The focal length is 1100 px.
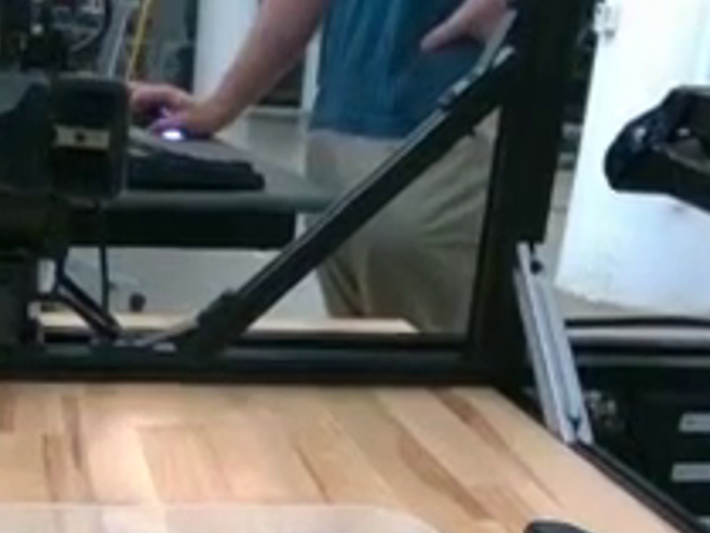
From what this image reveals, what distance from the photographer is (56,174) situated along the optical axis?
58.3cm

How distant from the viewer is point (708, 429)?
96.5 cm

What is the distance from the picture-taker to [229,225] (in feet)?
3.996

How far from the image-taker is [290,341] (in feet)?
2.817

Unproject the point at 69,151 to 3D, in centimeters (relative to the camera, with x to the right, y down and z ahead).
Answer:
(-15.3, -6.2, 58.0)

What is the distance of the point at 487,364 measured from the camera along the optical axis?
0.879 m

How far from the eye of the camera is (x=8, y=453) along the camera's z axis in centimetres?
62.8

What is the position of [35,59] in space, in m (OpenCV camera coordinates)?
(-0.169, -0.110, 0.574)

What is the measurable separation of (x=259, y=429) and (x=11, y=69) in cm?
28.7

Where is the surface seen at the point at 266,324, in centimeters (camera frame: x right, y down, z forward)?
(-7.2, 4.6, 88.1)

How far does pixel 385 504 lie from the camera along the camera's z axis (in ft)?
2.085

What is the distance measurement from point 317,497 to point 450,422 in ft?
0.573

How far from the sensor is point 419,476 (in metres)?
0.681

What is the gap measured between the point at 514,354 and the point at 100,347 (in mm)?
318

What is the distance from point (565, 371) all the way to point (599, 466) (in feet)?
0.344

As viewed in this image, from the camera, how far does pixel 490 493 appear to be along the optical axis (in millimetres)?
667
